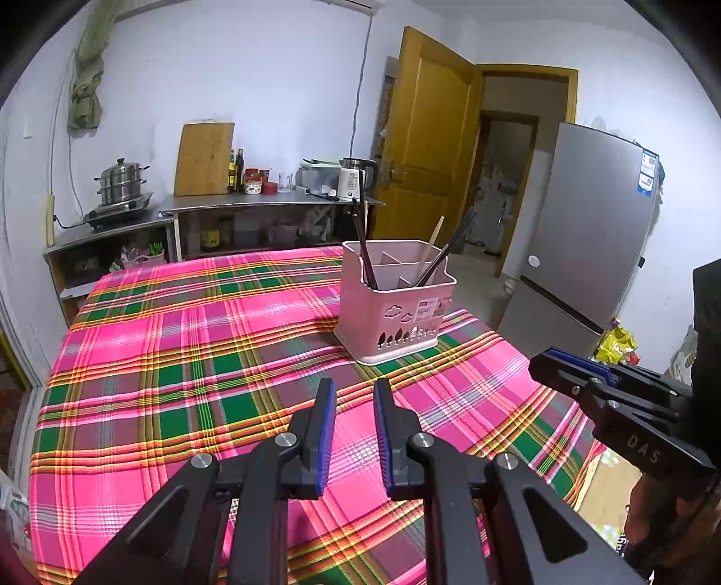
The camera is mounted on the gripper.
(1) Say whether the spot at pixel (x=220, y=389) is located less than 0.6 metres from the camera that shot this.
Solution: yes
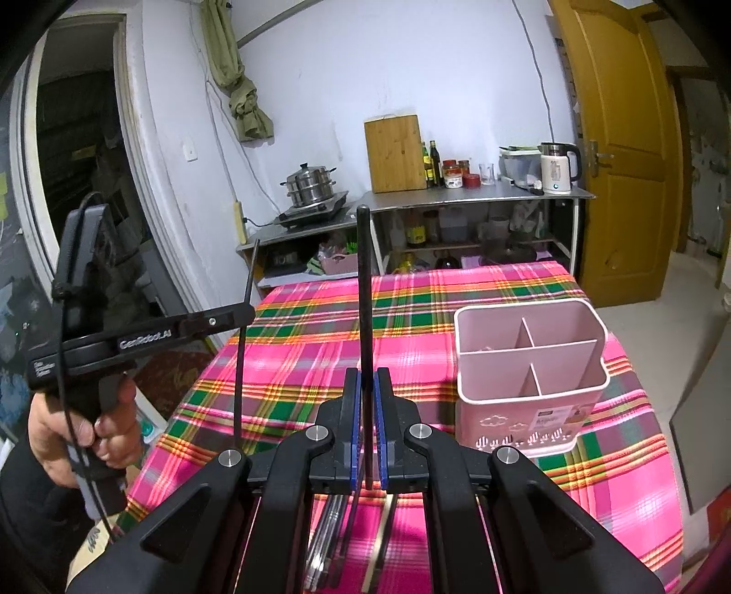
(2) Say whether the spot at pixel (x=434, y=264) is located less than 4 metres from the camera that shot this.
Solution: yes
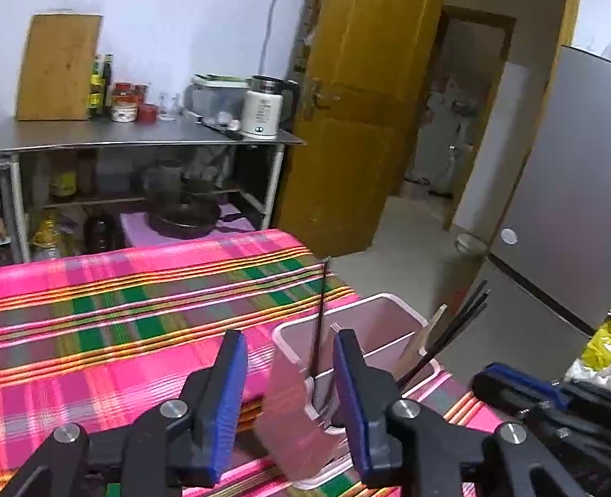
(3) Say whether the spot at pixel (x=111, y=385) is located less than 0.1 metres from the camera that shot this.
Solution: no
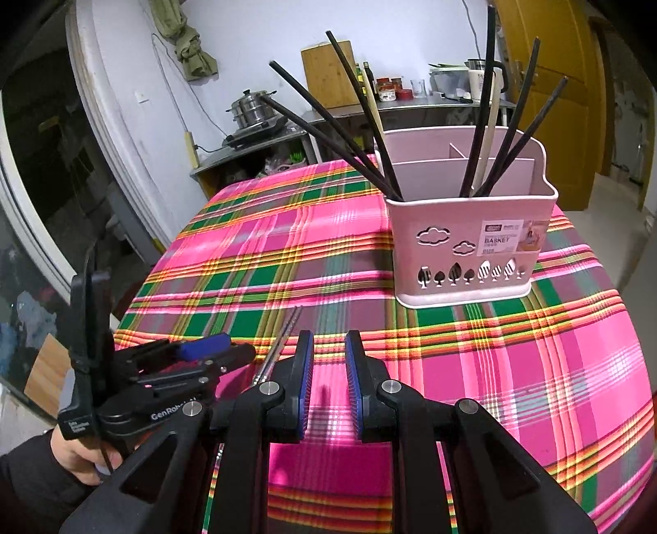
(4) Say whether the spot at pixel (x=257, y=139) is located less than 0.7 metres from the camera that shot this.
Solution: no
